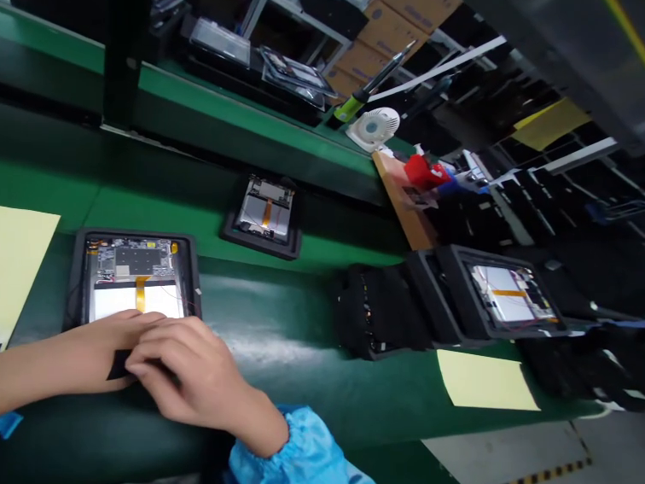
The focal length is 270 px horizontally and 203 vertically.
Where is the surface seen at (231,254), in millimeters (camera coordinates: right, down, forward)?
(-153, 27, 431)

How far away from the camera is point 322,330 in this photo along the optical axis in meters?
0.470

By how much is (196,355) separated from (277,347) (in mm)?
243

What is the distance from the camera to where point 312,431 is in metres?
0.244

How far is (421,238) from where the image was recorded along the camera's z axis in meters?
0.832

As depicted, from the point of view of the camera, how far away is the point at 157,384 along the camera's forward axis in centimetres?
16.4

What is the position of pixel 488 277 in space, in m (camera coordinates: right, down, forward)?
(0.218, 0.067, 0.447)

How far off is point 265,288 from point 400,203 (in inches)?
24.83

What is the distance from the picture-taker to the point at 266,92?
78.2cm

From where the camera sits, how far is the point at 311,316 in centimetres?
47.1

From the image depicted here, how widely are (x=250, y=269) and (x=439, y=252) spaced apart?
279 mm

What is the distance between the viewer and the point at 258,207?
520 millimetres

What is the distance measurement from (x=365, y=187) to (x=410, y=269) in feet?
2.029

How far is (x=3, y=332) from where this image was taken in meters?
0.182

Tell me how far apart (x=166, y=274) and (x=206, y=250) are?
0.327 ft

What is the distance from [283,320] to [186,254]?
213 mm

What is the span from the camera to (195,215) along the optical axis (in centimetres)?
42.6

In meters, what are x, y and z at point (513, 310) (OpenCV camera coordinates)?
(0.249, 0.126, 0.447)
